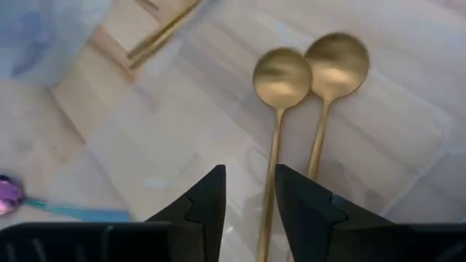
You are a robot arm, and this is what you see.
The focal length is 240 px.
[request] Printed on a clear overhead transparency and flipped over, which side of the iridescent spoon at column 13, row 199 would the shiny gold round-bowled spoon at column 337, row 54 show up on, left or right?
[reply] Left
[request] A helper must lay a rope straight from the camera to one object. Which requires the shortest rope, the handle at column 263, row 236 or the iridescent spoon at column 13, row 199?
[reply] The handle
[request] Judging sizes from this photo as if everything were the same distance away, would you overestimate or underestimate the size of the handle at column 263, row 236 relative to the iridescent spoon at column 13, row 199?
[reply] Overestimate
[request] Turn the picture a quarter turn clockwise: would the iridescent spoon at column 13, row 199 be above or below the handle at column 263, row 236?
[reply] Above
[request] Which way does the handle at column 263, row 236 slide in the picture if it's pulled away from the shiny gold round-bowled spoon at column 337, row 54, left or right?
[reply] Left
